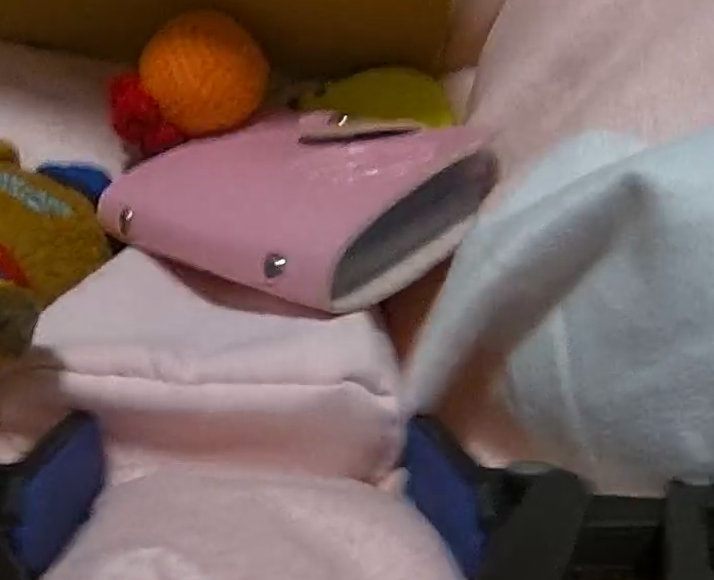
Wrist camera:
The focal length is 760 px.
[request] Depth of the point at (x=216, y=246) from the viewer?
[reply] 17.7 cm
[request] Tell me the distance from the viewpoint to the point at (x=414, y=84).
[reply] 25.7 cm
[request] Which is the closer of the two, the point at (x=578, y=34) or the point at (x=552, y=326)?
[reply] The point at (x=552, y=326)
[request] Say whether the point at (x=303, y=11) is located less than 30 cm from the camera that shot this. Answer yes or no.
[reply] Yes
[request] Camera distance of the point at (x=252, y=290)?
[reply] 17.2 cm
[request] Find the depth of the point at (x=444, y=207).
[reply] 18.0 cm
